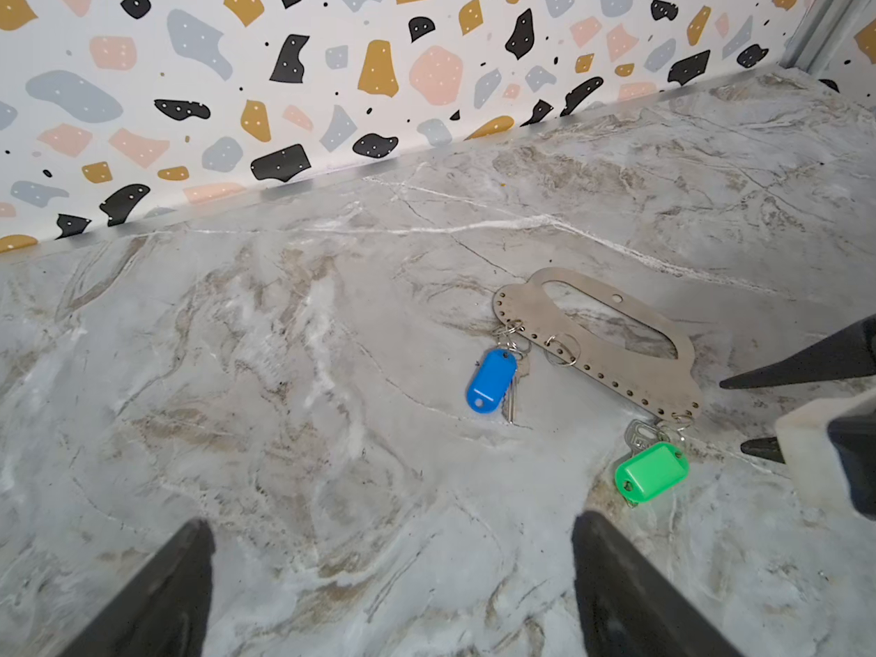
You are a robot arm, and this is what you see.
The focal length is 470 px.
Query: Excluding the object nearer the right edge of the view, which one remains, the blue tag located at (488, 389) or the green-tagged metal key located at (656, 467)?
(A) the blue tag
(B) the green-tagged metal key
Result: A
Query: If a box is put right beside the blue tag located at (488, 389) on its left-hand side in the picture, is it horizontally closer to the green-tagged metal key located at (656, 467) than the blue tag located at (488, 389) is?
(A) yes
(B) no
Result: B
